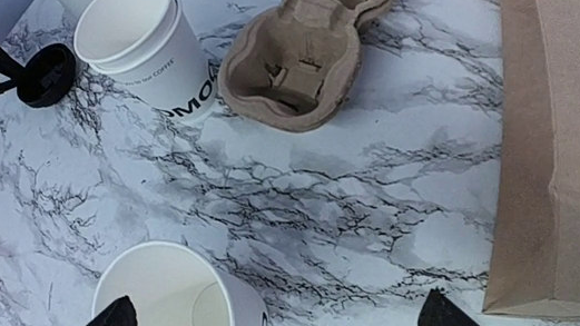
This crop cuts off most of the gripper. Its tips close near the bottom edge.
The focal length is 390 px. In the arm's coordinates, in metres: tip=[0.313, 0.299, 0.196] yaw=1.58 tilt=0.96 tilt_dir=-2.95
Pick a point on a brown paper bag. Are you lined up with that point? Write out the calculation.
Brown paper bag: pixel (567, 235)
Going straight down, the gripper lands at: (340, 313)
Offset right in the picture ~ 0.121 m
Offset up in the picture ~ 0.021 m
Picture right, in the arm's axes = (cos(yaw), sin(yaw)) = (cos(1.58), sin(1.58)) = (-0.009, 1.000)
Picture up, in the arm's axes = (-sin(yaw), cos(yaw)) = (-1.000, -0.009)
Move = offset right * picture right + offset up * picture up = 0.121 * (-0.009, 1.000) + 0.021 * (-1.000, -0.009) = (-0.022, 0.121) m
New position = tip + move = (0.313, 0.299) + (-0.022, 0.121) = (0.291, 0.420) m
Length of the move = sqrt((-0.022)**2 + 0.121**2) = 0.123 m
Lined up (within 0.02 m)? 0.123 >= 0.02, so no
